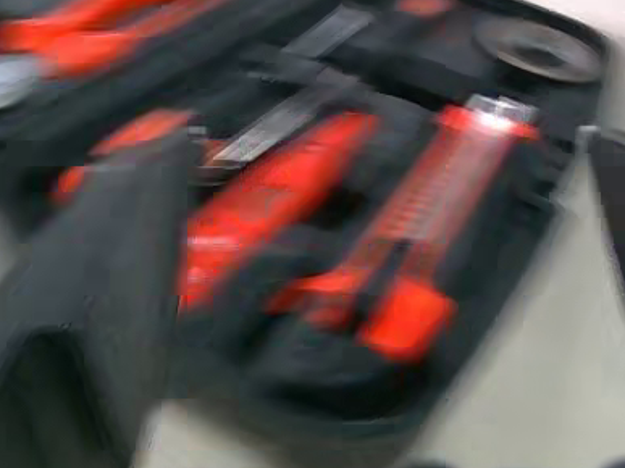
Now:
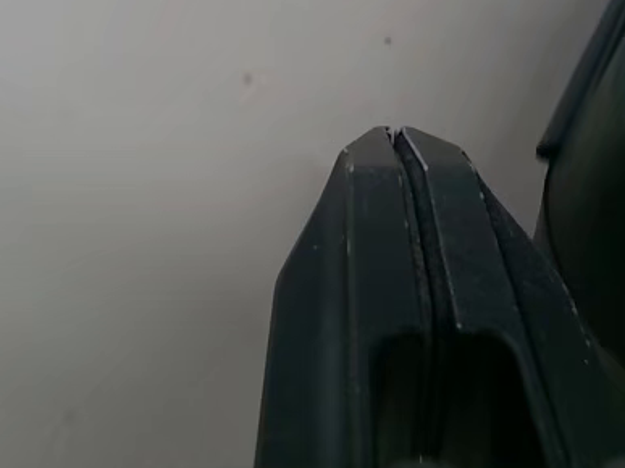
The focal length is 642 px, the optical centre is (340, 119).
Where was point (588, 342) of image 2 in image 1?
on the gripper
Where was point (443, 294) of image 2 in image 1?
on the gripper
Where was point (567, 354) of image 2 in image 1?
on the gripper
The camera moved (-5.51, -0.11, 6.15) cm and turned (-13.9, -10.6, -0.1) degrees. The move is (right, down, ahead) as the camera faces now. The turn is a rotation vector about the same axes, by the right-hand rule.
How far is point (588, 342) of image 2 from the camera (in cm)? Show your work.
Same point in image 1: it moves with the camera, so can't triangulate
Depth by eye: about 6.1 cm
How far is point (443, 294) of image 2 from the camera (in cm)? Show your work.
Same point in image 1: it moves with the camera, so can't triangulate
Depth by eye: about 6.2 cm
